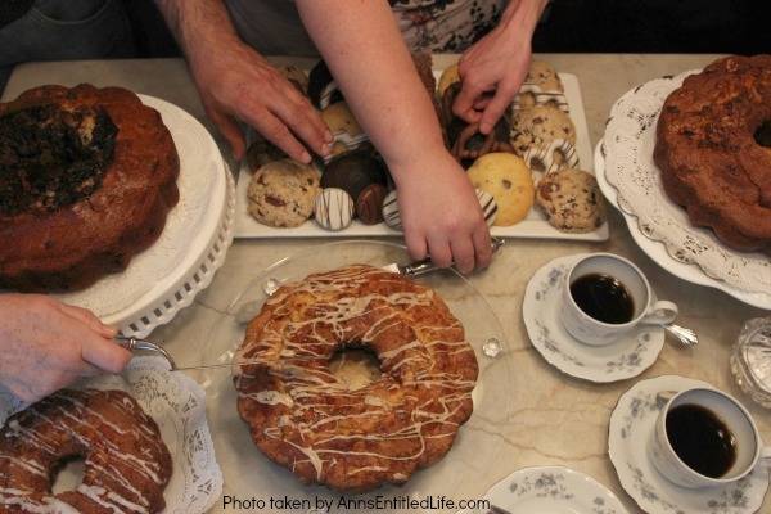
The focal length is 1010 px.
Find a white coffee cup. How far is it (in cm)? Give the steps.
Location: (694, 445)
Edge pixels: (650, 434), (770, 447)
Size in the image = √((770 − 650)² + (447 − 434)²) = 121 px
True size ≈ 11.3 cm
Distance from the camera = focal length × true size / size in the image = 1010 × 11.3 / 121 = 94.3 cm
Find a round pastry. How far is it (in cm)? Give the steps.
Location: (373, 409)
Edge pixels: (234, 383), (476, 375)
Size in the image = √((476 − 234)² + (383 − 375)²) = 242 px
True size ≈ 23.6 cm
Distance from the camera = focal length × true size / size in the image = 1010 × 23.6 / 242 = 98.5 cm
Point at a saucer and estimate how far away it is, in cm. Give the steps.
Location: (572, 347)
Edge pixels: (524, 294), (641, 372)
Size in the image = √((641 − 524)² + (372 − 294)²) = 141 px
True size ≈ 14.6 cm
Distance from the camera = focal length × true size / size in the image = 1010 × 14.6 / 141 = 104.6 cm
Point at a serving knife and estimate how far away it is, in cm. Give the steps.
Location: (161, 351)
Edge pixels: (115, 341), (318, 359)
Size in the image = √((318 − 115)² + (359 − 341)²) = 204 px
True size ≈ 19.6 cm
Distance from the camera = focal length × true size / size in the image = 1010 × 19.6 / 204 = 97.0 cm
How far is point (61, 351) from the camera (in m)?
0.907
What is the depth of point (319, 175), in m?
1.173
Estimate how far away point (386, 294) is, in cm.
102.9
